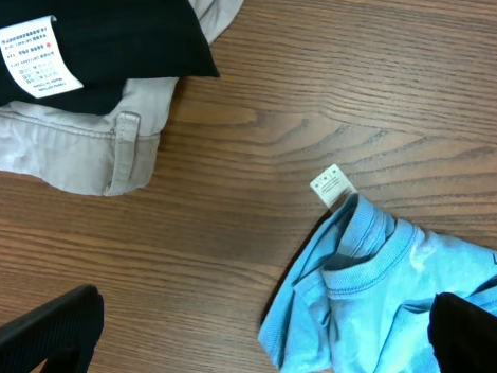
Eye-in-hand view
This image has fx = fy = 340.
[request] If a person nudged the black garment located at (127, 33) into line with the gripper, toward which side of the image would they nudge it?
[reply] right
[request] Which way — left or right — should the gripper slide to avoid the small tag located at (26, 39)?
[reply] right
